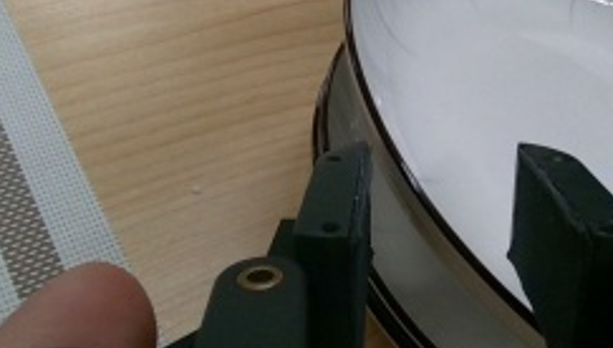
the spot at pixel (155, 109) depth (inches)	7.7
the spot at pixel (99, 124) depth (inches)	7.4
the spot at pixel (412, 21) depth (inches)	7.0
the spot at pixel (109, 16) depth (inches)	8.5
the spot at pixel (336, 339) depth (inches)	3.0
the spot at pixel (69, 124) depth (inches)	7.3
